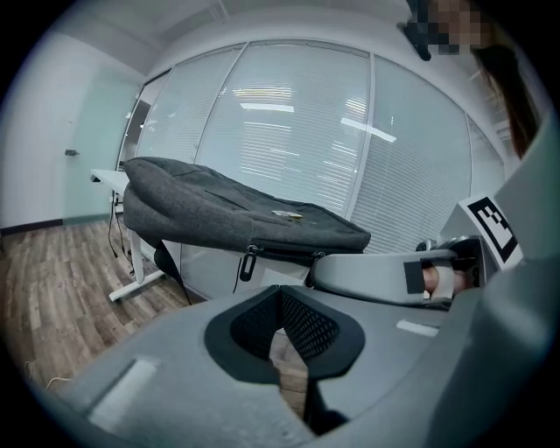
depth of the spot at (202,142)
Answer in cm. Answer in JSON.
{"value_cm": 82.2}

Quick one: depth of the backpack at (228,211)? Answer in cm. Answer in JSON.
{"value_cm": 11.6}

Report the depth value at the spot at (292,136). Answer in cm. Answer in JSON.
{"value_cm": 71.9}

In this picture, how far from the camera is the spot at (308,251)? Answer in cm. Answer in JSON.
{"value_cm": 12.6}

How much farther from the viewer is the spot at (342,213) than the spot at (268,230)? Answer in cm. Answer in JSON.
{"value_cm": 60.5}

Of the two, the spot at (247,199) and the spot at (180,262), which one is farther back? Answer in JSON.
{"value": "spot at (180,262)"}

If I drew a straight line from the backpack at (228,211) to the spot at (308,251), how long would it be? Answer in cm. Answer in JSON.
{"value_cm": 8.5}

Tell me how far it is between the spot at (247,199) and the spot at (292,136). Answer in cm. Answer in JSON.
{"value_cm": 61.2}

